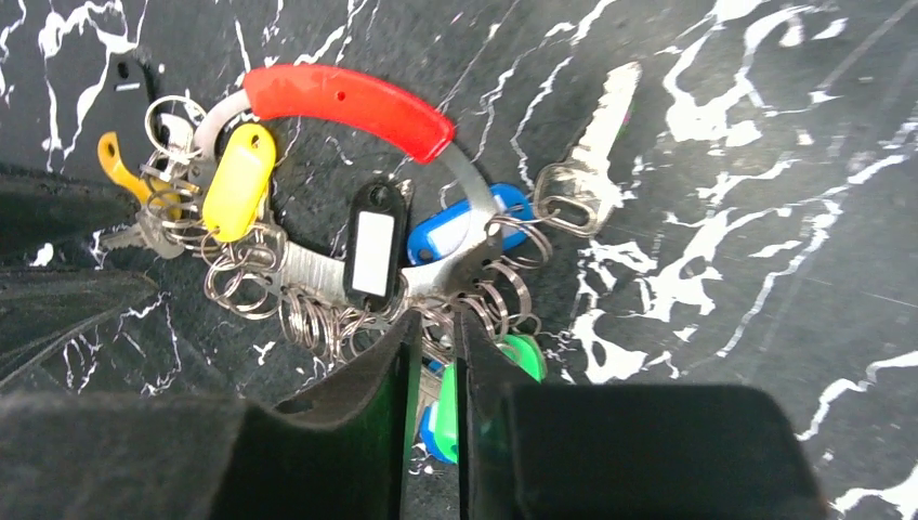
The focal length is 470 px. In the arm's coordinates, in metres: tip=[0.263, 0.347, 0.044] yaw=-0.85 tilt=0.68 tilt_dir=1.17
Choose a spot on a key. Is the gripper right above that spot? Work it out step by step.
Key: pixel (575, 189)
Going straight down, the gripper lands at: (456, 299)
Error right in the picture ≈ 0.039 m
Error up in the picture ≈ 0.039 m
Picture right, in the arm's axes = (cos(yaw), sin(yaw)) = (cos(-0.85), sin(-0.85)) = (0.660, -0.751)
Picture up, in the arm's axes = (-sin(yaw), cos(yaw)) = (0.751, 0.660)
Move = error right × picture right + error up × picture up = 0.039 × (0.660, -0.751) + 0.039 × (0.751, 0.660) = (0.055, -0.004) m
Target = tip + move = (0.263, 0.347) + (0.055, -0.004) = (0.318, 0.343) m
Distance to move = √(0.055² + (-0.004)²) = 0.055 m
Lined up (within 0.02 m)? 0.055 ≥ 0.02, so no
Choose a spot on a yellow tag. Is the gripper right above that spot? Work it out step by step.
Yellow tag: pixel (250, 156)
Going straight down, the gripper lands at: (456, 299)
Error right in the picture ≈ -0.081 m
Error up in the picture ≈ 0.049 m
Picture right, in the arm's axes = (cos(yaw), sin(yaw)) = (cos(-0.85), sin(-0.85)) = (0.660, -0.751)
Picture up, in the arm's axes = (-sin(yaw), cos(yaw)) = (0.751, 0.660)
Move = error right × picture right + error up × picture up = -0.081 × (0.660, -0.751) + 0.049 × (0.751, 0.660) = (-0.017, 0.093) m
Target = tip + move = (0.263, 0.347) + (-0.017, 0.093) = (0.246, 0.440) m
Distance to move = √((-0.017)² + 0.093²) = 0.095 m
Lined up (within 0.02 m)? 0.095 ≥ 0.02, so no
